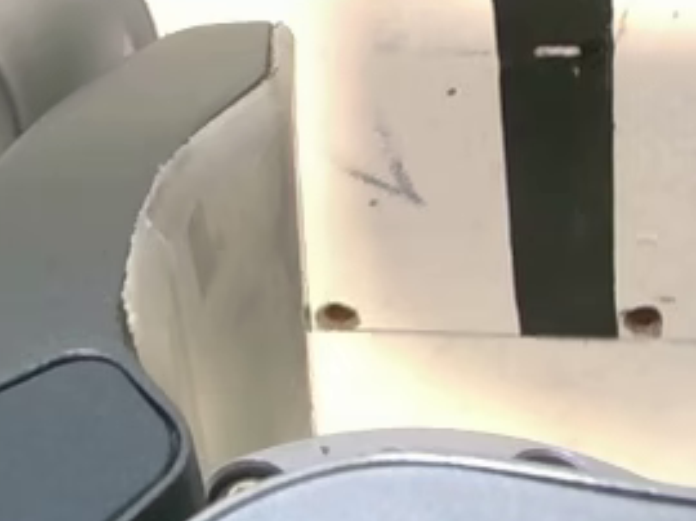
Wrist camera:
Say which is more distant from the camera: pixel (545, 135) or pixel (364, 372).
pixel (364, 372)
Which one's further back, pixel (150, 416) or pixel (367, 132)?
pixel (367, 132)
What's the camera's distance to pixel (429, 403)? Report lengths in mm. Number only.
243
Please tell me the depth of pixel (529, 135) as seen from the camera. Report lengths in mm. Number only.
192
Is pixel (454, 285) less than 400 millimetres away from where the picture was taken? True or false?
true
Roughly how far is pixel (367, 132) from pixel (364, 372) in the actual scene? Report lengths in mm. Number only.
66
